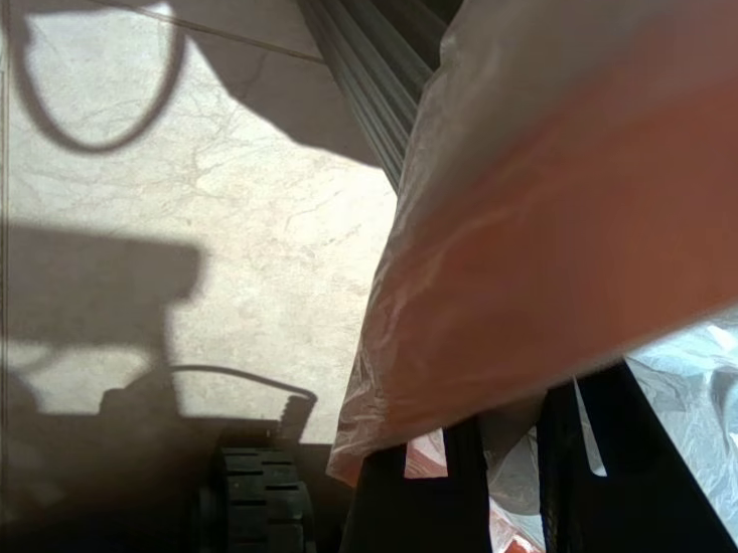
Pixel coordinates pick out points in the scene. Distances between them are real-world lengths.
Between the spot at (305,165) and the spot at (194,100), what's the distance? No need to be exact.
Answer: 3 in
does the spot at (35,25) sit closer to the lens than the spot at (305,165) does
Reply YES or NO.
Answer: YES
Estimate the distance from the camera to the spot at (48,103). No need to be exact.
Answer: 14 in
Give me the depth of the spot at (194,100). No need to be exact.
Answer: 14 in
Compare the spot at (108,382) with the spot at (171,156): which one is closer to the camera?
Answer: the spot at (171,156)
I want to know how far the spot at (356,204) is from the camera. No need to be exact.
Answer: 17 in
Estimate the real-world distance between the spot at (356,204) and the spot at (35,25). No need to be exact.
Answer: 8 in
